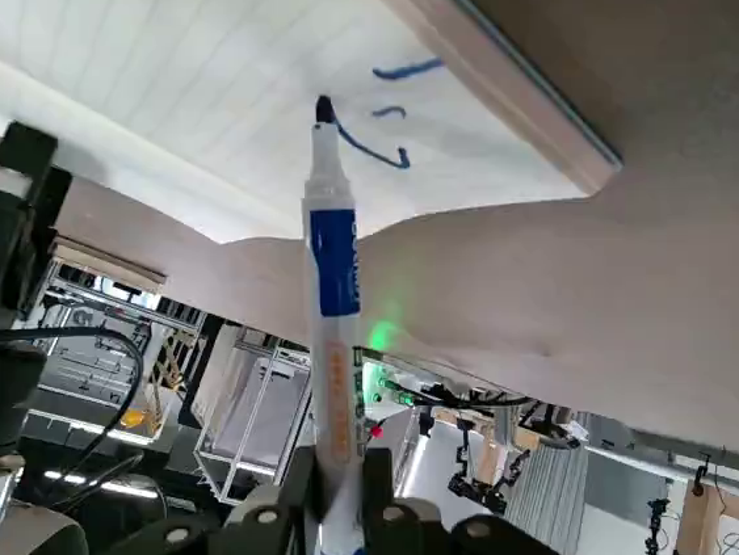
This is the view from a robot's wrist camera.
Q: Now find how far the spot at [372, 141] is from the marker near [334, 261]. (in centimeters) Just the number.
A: 3.9
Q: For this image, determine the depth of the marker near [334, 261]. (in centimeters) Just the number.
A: 12.4
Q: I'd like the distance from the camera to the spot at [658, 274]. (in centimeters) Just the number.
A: 19.2
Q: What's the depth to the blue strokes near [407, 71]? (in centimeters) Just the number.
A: 10.8
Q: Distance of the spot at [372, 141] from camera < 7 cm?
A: No
